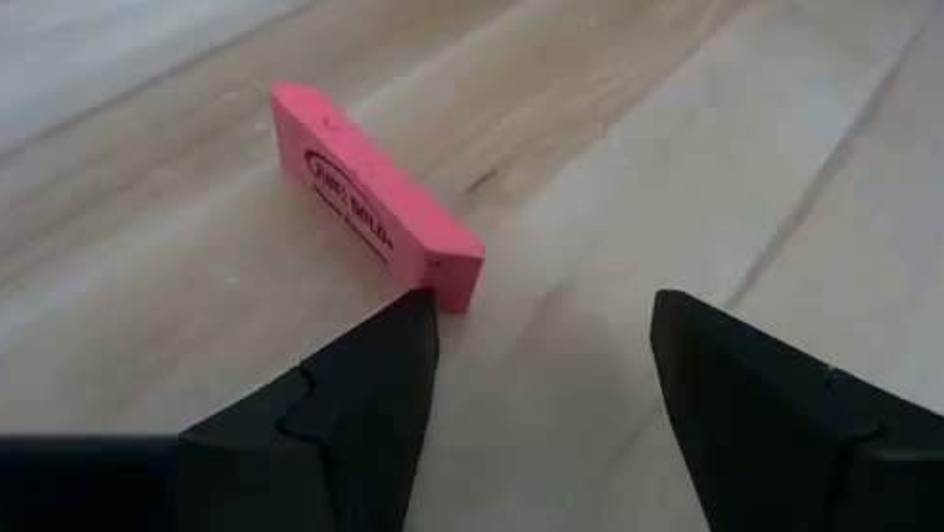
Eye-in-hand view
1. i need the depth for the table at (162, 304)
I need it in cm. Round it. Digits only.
9
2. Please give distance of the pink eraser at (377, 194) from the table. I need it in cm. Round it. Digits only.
3
